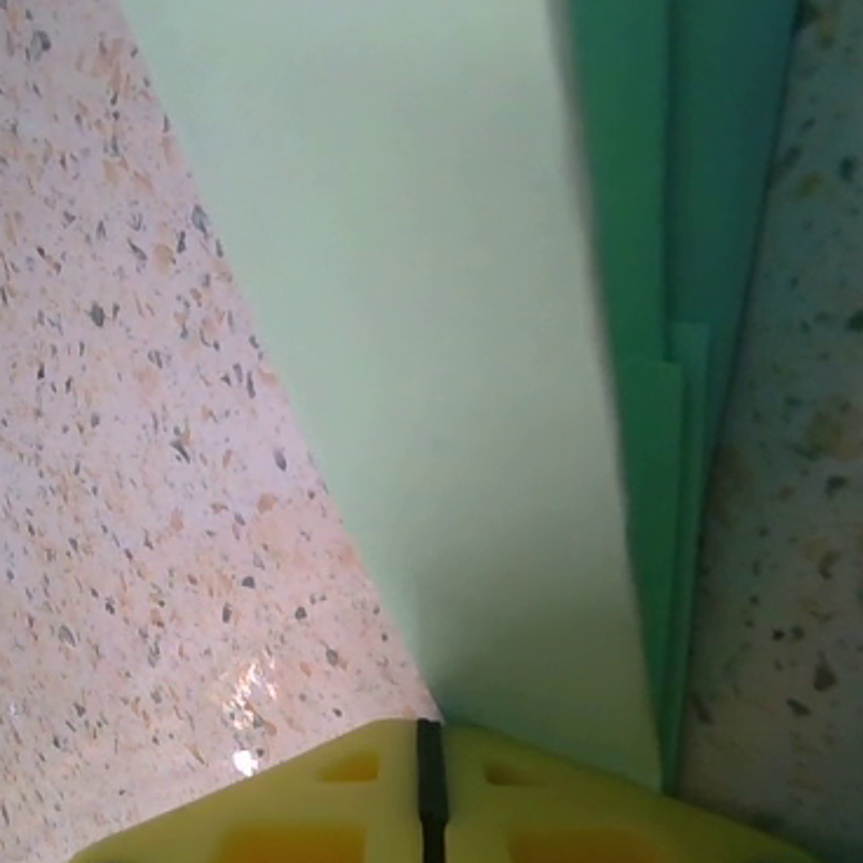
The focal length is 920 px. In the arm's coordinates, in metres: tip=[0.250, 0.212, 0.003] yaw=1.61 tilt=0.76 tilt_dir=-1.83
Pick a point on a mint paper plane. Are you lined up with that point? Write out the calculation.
Mint paper plane: pixel (376, 256)
Going straight down, the gripper lands at: (450, 761)
Offset right in the image ≈ 0.007 m, ignoring height (the point only appears left of the landing spot because of the viewpoint)
Offset up in the image ≈ 0.052 m
Image right, in the arm's axes = (cos(yaw), sin(yaw)) = (cos(1.61), sin(1.61)) = (-0.039, 0.999)
Image up, in the arm's axes = (-sin(yaw), cos(yaw)) = (-0.999, -0.039)
Move = offset right × image right + offset up × image up = 0.007 × (-0.039, 0.999) + 0.052 × (-0.999, -0.039) = (-0.052, 0.005) m
Target = tip + move = (0.250, 0.212) + (-0.052, 0.005) = (0.198, 0.217) m
Length of the move = √((-0.052)² + 0.005²) = 0.052 m
Lined up (within 0.02 m)? 0.052 ≥ 0.02, so no
